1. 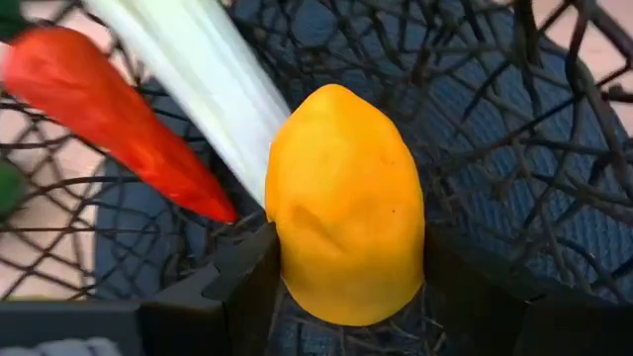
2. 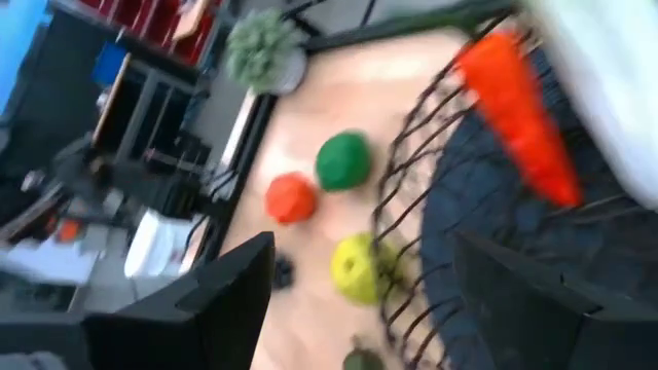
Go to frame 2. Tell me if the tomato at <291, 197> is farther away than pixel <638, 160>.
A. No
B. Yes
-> B
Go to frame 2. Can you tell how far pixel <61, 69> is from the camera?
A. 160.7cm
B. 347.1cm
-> B
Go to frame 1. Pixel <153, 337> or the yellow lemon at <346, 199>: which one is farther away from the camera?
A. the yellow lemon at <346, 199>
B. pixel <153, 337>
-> A
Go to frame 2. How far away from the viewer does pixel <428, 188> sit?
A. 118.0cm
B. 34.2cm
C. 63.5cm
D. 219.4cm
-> B
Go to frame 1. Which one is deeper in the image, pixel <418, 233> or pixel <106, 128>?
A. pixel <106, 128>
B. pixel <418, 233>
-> A
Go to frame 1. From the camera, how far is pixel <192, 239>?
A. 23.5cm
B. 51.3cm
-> A
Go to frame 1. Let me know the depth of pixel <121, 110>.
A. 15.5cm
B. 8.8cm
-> A
